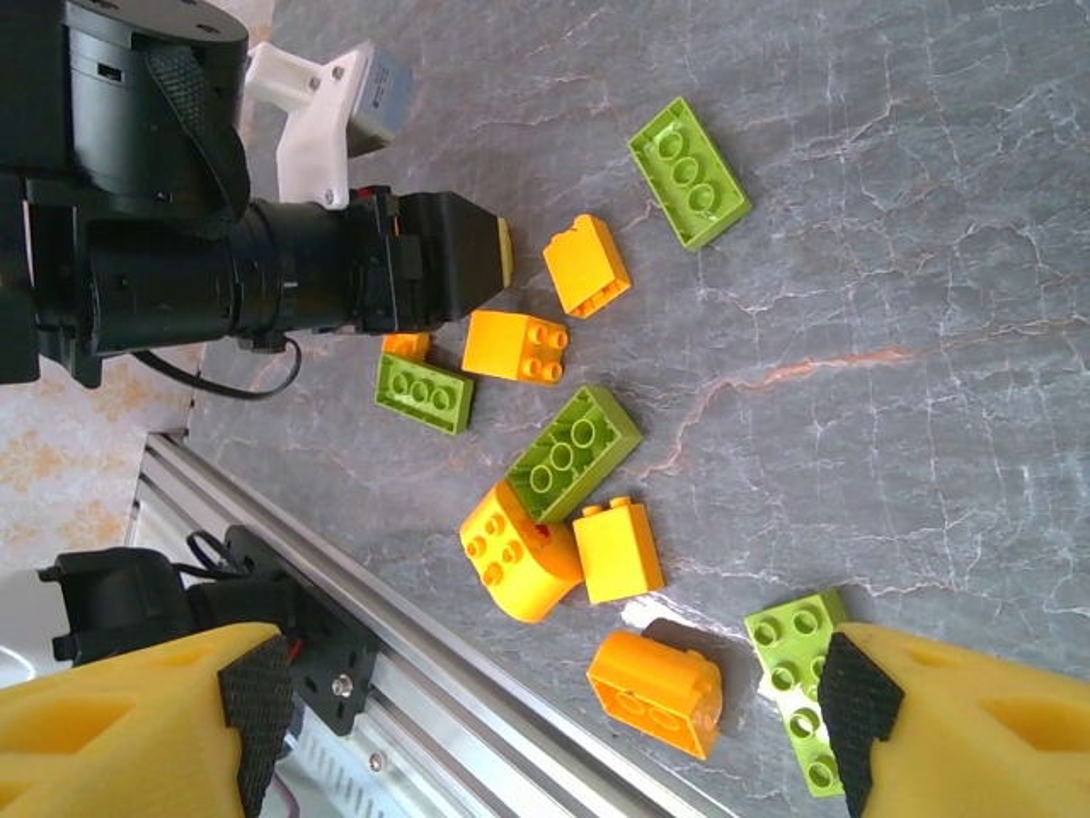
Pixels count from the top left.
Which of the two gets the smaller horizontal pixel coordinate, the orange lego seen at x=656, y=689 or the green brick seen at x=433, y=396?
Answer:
the green brick
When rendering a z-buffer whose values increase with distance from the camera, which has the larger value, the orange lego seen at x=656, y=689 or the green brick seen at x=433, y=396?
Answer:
the green brick
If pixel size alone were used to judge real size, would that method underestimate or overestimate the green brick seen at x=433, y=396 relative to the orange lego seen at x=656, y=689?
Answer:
underestimate
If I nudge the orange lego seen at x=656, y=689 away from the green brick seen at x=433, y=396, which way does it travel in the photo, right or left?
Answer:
right
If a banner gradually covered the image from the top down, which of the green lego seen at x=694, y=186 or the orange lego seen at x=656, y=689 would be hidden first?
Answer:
the green lego
